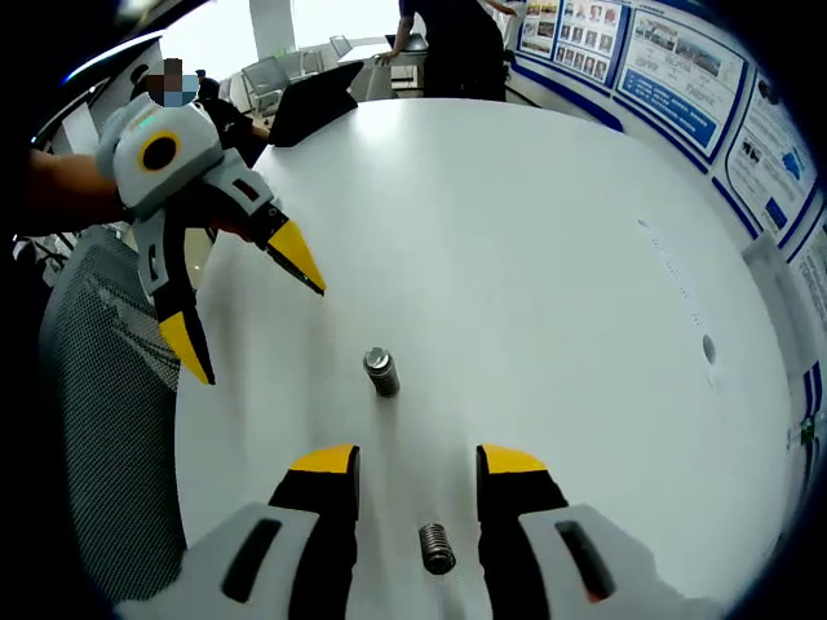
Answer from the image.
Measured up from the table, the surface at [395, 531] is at 0.0 in.
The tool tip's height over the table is 1.8 in.
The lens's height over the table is 7.3 in.
